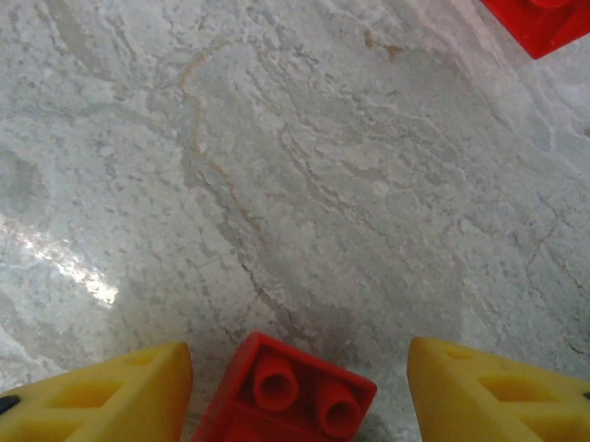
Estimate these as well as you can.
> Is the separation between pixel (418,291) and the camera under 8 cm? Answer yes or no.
No
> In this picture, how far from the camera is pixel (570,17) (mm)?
90 mm
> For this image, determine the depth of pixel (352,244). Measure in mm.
101 mm
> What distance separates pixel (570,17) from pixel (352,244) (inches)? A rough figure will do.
3 in
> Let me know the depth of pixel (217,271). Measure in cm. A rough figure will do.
10 cm
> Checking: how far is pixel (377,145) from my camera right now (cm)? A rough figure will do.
10 cm
